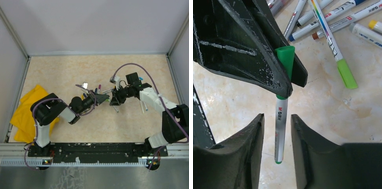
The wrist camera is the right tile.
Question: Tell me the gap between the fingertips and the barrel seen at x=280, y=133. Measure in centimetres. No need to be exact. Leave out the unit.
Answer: 2

